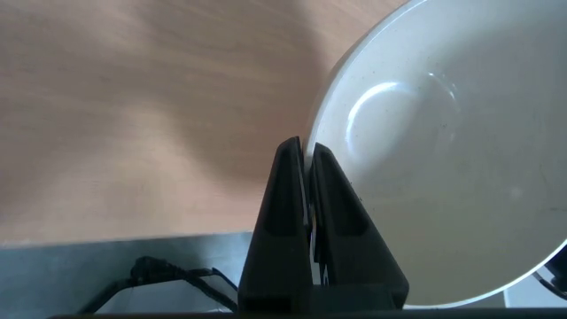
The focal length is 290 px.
- point (261, 57) rearward offset from point (16, 186): 7.2 centimetres
- camera-to-point (516, 193) distance: 17.8 centimetres
- point (509, 140) range from camera: 17.8 centimetres
- deeper object, point (195, 64) vs point (146, 257): point (146, 257)
- point (221, 118) depth (from camera): 14.5 centimetres
- point (261, 57) to point (146, 257) dist: 79.5 centimetres
- direct distance point (516, 193)–point (221, 118): 18.4 centimetres
